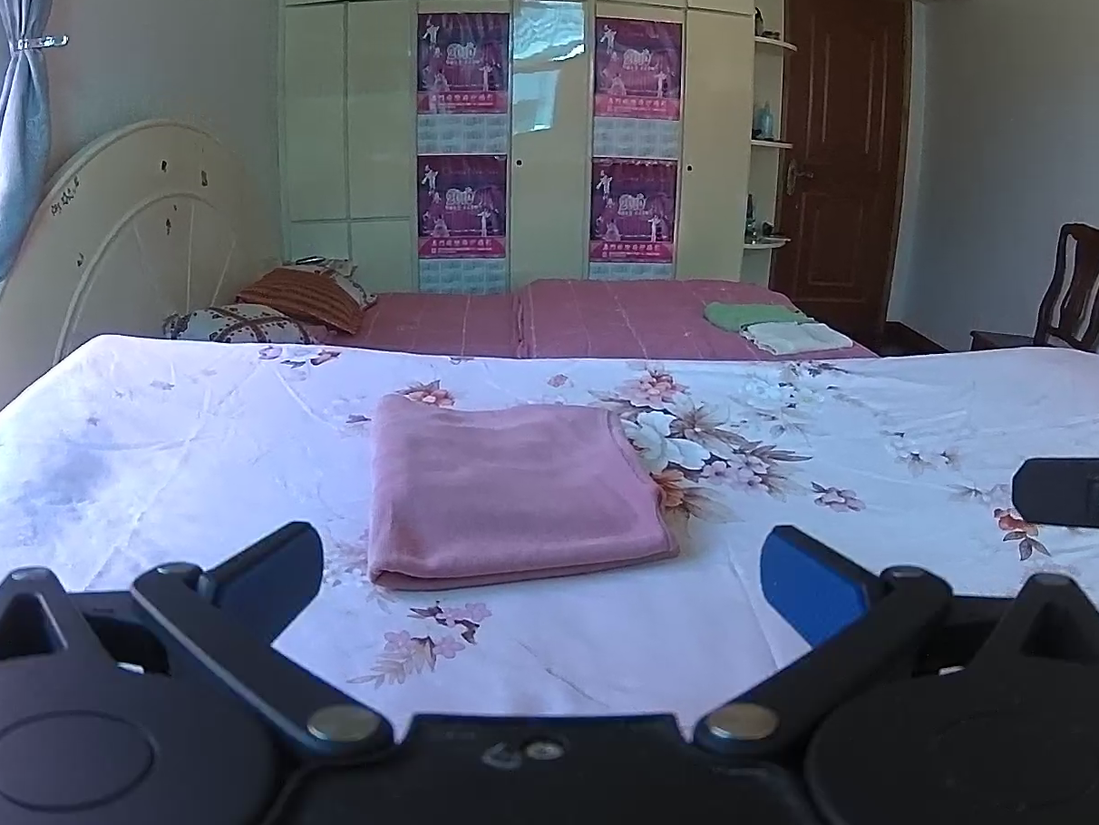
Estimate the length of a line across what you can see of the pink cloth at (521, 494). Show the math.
True size ≈ 23.5 cm
Opposite edges: (372, 489), (660, 500)
Size in pixels = √((660 - 372)² + (500 - 489)²) = 288 px
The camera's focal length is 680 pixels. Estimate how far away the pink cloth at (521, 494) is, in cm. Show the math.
Depth = focal length · true size / size in pixels = 680 · 23.5 / 288 = 55.5 cm
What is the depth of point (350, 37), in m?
2.460
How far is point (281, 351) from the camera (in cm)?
88.4
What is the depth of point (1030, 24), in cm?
222.9
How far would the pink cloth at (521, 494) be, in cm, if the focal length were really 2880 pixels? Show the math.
Depth = focal length · true size / size in pixels = 2880 · 23.5 / 288 = 235.0 cm
